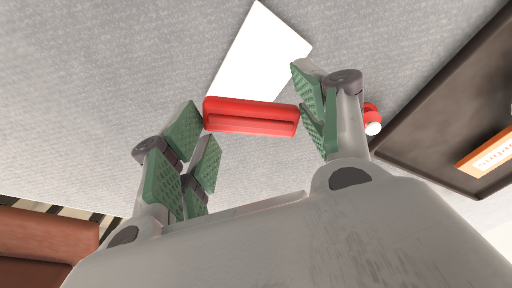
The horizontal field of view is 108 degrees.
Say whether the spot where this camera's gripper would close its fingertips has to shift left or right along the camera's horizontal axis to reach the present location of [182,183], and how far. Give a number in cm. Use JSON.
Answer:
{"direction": "left", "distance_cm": 3.9}

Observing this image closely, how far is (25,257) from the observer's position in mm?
1084

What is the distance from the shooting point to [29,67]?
244 mm

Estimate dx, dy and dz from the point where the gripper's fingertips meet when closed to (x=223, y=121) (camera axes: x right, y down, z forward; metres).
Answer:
(-0.019, 0.000, -0.004)

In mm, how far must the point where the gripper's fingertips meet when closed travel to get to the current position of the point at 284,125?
23

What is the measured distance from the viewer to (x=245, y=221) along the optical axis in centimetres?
3.7

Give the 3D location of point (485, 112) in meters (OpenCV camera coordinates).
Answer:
(0.387, -0.053, 0.314)

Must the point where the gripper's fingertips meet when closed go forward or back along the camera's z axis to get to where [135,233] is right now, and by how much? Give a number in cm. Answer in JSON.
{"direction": "back", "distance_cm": 8.1}

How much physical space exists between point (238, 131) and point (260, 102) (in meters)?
0.026

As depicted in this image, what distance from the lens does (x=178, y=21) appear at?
0.223 metres

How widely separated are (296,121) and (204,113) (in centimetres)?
6.3

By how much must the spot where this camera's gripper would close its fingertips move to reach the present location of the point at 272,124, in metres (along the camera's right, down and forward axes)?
(0.014, 0.002, -0.001)

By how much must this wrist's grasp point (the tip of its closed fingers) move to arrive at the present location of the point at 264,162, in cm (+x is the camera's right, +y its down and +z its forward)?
(1.9, 5.1, 23.2)

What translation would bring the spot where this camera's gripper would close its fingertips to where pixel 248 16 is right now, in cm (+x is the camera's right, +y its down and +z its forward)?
(-0.6, -13.5, 9.0)

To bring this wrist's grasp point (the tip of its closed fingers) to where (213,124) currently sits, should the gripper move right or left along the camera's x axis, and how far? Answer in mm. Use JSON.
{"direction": "left", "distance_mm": 26}

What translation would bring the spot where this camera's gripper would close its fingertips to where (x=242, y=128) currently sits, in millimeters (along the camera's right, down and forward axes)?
(-7, 4, 3)

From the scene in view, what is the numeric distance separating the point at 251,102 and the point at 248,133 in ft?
0.073

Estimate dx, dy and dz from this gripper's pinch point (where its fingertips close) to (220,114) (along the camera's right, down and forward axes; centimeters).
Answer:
(-2.1, -0.5, -0.5)

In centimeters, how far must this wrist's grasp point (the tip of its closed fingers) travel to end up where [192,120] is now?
3.9

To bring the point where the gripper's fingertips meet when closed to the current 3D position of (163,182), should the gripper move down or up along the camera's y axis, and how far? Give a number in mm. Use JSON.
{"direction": "down", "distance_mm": 30}
